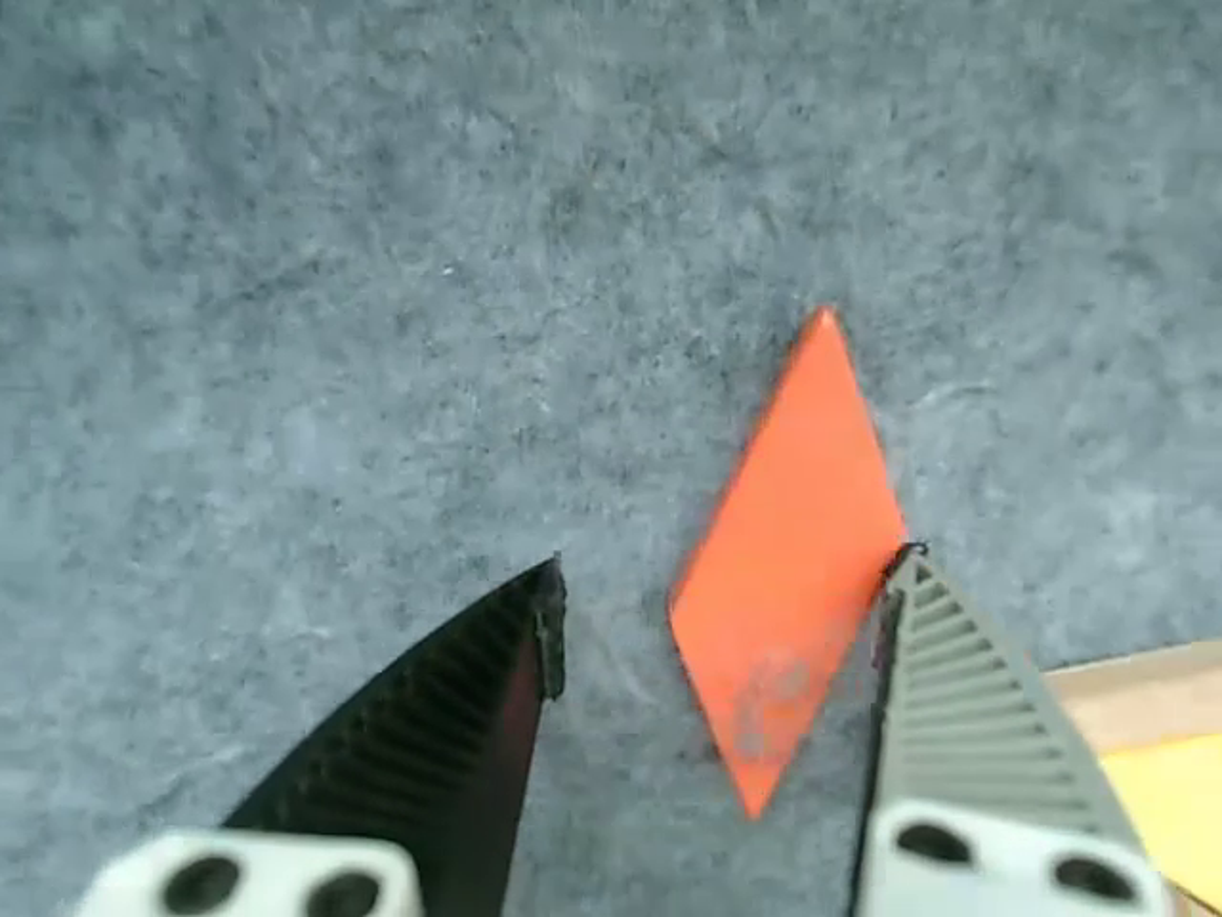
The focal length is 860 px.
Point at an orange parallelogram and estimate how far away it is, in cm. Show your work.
Location: (770, 602)
Edges: (712, 524), (869, 601)
Apparent span = √((869 - 712)² + (601 - 524)²) = 175 px
Actual span ≈ 2.5 cm
Distance from the camera = focal length · actual span / apparent span = 860 · 2.5 / 175 = 12.3 cm
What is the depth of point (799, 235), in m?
0.121
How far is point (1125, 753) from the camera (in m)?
0.126
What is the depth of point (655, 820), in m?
0.140
